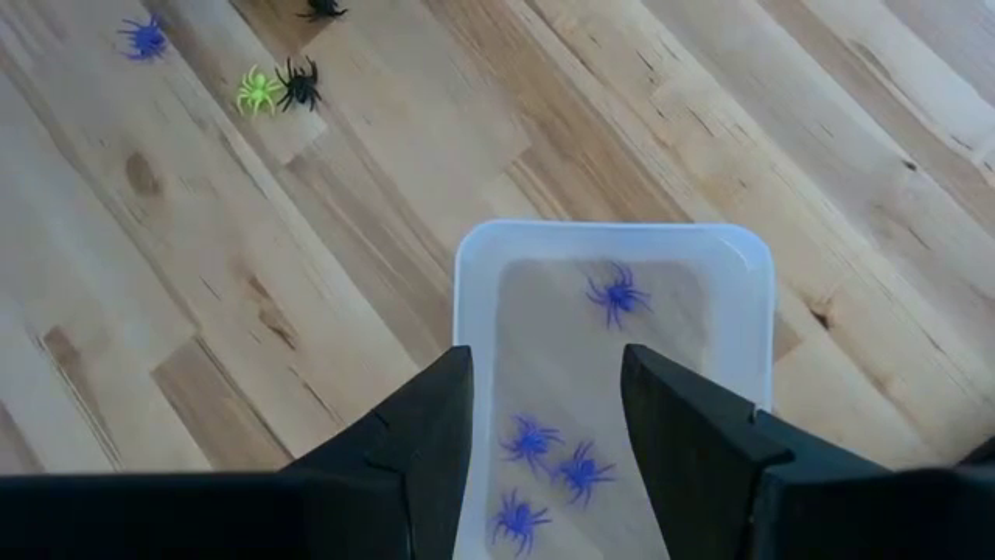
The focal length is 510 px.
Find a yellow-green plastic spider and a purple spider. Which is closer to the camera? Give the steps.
Yellow-green plastic spider: pixel (257, 91), depth ≈ 30.1 cm
Purple spider: pixel (516, 520), depth ≈ 26.4 cm
Comparison: 26.4 < 30.1
Closer: purple spider
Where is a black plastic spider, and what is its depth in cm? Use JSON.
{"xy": [302, 92], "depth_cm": 29.8}
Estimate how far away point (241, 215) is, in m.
0.298
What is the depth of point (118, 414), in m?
0.299
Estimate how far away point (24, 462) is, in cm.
30.4
